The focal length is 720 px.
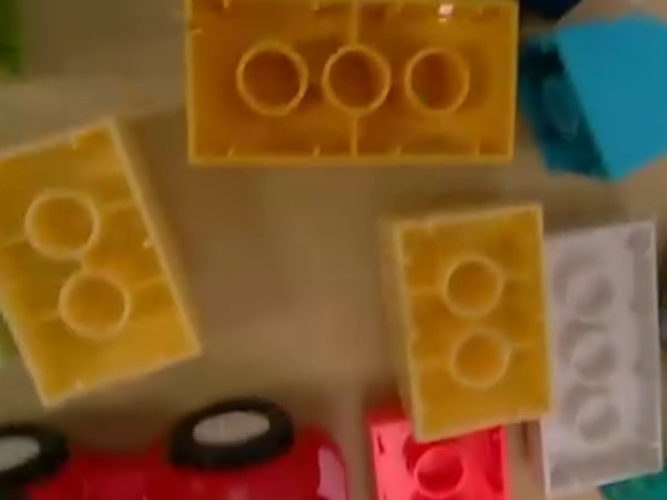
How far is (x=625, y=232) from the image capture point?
0.569 ft

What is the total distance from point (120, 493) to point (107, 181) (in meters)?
0.07

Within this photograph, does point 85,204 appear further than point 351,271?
No

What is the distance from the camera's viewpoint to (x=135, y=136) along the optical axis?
0.554 ft

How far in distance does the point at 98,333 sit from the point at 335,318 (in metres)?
0.06

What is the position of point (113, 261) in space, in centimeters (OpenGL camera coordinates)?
(-4.5, -0.3, -15.1)

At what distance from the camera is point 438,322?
0.16m

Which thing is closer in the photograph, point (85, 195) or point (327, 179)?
point (85, 195)

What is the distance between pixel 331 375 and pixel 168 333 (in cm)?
4.6

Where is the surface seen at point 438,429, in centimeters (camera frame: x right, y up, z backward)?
(2.4, -4.0, -15.9)

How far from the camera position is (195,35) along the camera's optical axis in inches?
5.77

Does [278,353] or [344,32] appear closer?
[344,32]

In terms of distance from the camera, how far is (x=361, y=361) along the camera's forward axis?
183 millimetres

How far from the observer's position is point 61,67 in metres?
0.16

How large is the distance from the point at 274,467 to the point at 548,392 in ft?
0.21

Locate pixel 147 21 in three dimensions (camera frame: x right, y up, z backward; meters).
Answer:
(-0.042, 0.052, -0.165)

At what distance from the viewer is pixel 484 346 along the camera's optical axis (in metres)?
0.16

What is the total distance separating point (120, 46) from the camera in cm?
16.5

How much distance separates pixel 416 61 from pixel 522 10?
33mm

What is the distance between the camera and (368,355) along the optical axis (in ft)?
0.60
